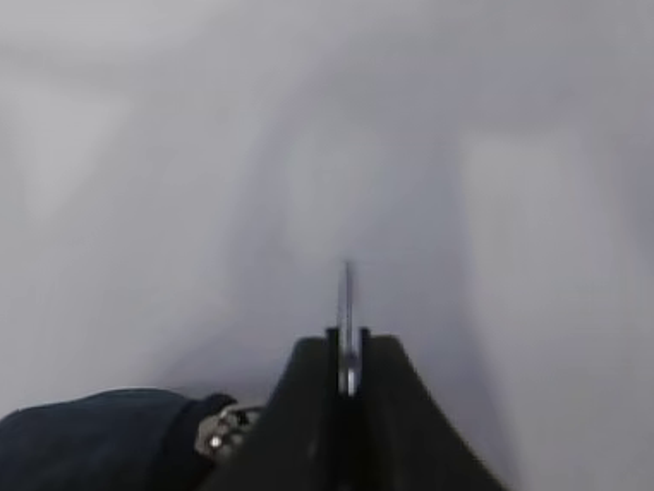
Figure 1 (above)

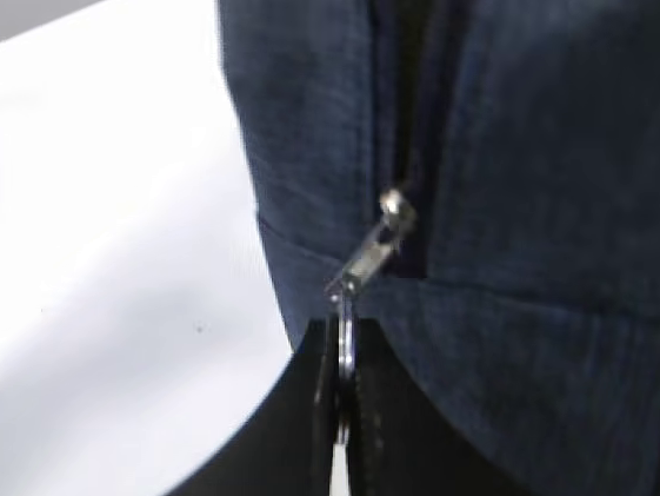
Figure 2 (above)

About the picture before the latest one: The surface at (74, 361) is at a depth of 11 inches.
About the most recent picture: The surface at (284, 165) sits 5 inches from the camera.
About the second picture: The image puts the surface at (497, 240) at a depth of 4 inches.
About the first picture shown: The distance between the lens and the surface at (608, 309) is 9 inches.
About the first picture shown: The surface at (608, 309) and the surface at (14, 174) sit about 8 inches from each other.
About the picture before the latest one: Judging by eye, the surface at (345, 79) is 11 inches from the camera.
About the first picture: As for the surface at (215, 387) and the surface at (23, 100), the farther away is the surface at (23, 100).
